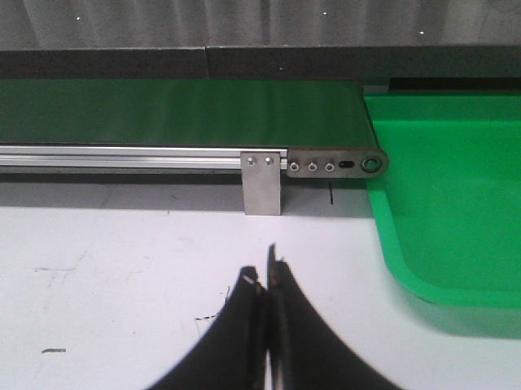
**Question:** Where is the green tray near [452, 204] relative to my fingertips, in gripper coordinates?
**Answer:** Right: 6.8 in; down: 2.9 in; forward: 9.6 in

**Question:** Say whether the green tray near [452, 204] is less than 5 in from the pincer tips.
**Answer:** No

